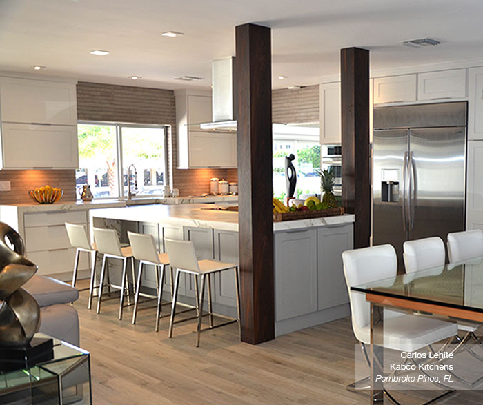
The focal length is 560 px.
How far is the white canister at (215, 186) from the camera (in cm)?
939.8
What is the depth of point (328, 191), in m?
5.340
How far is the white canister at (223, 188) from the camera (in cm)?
941.4
